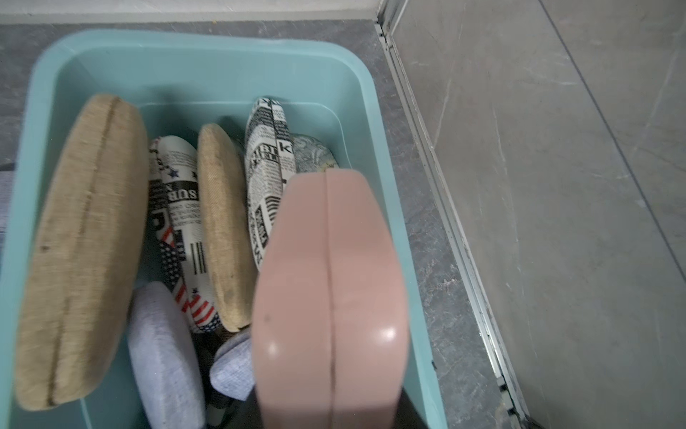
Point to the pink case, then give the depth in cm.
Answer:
(329, 297), 5.9 cm

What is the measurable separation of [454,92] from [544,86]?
0.134m

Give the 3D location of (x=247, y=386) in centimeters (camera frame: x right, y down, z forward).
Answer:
(-5.8, 11.4, 17.1)

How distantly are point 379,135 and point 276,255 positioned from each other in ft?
0.489

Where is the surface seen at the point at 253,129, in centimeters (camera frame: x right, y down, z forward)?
(-6.0, -6.2, 18.9)

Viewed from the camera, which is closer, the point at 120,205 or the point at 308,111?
the point at 120,205

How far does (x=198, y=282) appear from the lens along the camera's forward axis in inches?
7.35

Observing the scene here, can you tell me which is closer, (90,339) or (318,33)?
(90,339)

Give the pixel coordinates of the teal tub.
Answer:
[208, 41]

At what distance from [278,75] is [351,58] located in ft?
0.207

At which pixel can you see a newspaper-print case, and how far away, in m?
[269, 174], 0.163 m

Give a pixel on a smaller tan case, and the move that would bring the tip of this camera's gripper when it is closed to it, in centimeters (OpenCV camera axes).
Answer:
(223, 230), offset (-7.8, -4.0, 8.0)

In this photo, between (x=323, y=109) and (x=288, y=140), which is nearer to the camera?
(x=288, y=140)

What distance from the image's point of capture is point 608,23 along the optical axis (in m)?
0.228

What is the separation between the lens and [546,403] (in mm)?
343

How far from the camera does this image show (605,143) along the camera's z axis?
0.245 m

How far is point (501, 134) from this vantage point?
34.2cm

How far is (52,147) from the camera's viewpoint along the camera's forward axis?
5.62 inches

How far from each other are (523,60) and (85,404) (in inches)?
19.95

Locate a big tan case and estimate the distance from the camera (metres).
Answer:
[81,252], 0.111 metres

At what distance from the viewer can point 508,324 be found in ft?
1.249

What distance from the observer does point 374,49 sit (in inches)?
17.46
